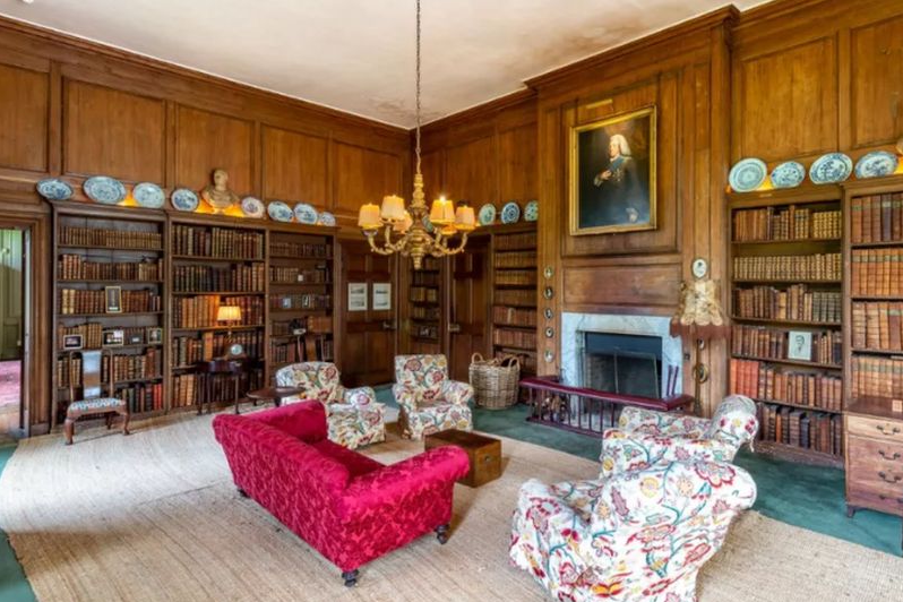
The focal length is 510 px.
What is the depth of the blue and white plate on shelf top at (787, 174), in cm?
468.8
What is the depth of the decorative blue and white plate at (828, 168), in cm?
446.9
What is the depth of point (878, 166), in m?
4.240
